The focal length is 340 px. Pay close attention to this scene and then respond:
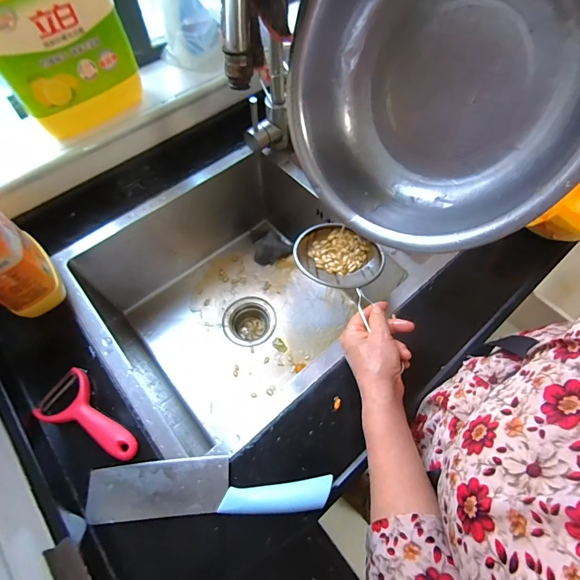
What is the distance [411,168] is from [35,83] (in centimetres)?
52.6

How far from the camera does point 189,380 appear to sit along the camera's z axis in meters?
0.654

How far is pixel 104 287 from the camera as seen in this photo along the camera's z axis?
2.010 ft

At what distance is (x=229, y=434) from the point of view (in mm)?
605

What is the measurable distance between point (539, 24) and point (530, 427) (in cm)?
38.4

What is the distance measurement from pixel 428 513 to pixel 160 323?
58.4cm

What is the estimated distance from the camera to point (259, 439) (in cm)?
41.6

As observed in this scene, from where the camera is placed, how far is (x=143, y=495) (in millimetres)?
387

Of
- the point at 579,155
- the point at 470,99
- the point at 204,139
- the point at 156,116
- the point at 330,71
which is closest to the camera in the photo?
the point at 579,155

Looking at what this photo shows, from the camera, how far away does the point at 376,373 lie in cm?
37.0

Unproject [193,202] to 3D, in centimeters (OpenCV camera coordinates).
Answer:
(-19.3, -17.4, 68.0)

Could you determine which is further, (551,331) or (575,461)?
(551,331)

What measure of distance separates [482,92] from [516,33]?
5.8 cm

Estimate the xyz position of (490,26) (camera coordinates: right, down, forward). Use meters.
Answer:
(0.217, -0.285, 0.368)

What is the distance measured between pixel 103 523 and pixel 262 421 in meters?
0.286

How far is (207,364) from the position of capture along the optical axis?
0.670 meters

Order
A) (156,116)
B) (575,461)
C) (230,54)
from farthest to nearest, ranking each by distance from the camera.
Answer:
(156,116) > (230,54) > (575,461)

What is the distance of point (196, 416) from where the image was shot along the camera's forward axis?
24.44 inches

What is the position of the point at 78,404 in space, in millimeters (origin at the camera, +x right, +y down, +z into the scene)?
(-261, 141, 422)

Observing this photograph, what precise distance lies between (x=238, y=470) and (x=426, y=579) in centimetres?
21.5

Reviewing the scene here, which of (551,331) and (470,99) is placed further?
(470,99)

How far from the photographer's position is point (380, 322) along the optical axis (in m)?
0.416

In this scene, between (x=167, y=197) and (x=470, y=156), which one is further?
(x=167, y=197)
